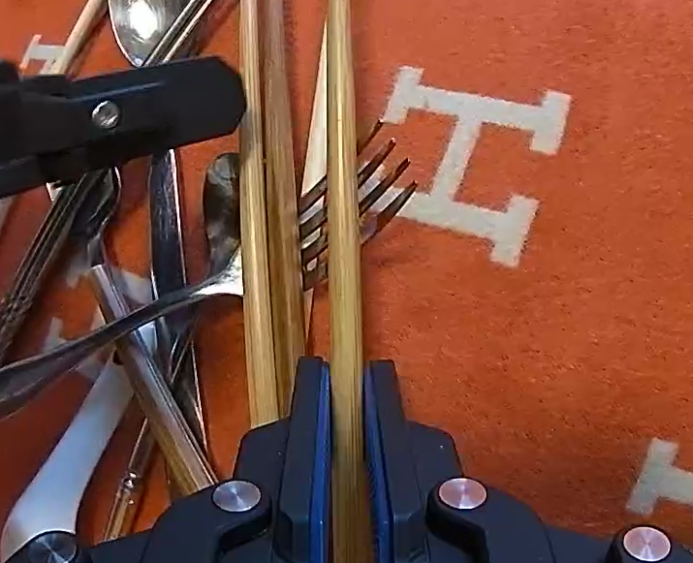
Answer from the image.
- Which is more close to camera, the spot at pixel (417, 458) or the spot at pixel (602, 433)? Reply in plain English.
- In the depth comparison of the spot at pixel (417, 458) and the spot at pixel (602, 433), the closer one is the spot at pixel (417, 458).
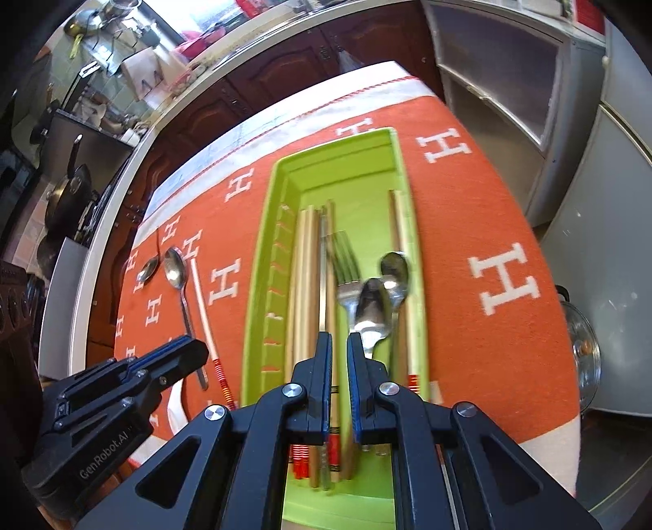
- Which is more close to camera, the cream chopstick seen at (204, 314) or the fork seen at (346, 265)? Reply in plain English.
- In the depth comparison of the cream chopstick seen at (204, 314) and the fork seen at (346, 265), the closer one is the fork.
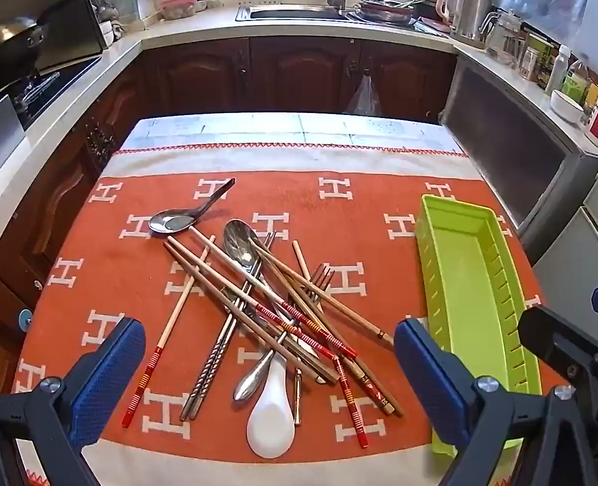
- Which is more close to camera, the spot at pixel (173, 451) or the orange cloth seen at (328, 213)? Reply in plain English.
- In the depth comparison of the spot at pixel (173, 451) and the orange cloth seen at (328, 213), the closer one is the spot at pixel (173, 451).
